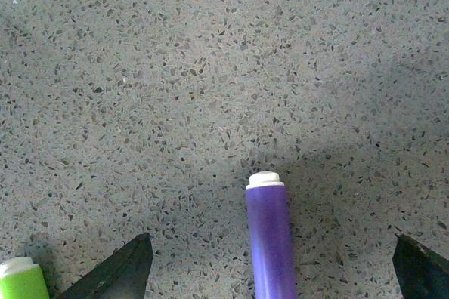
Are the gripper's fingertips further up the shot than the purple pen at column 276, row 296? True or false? true
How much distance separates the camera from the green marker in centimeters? 11.3 cm
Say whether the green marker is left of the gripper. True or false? true
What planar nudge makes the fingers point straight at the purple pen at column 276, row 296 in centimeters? right by 0.4 cm and down by 2.2 cm
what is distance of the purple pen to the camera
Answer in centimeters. 11.1 cm
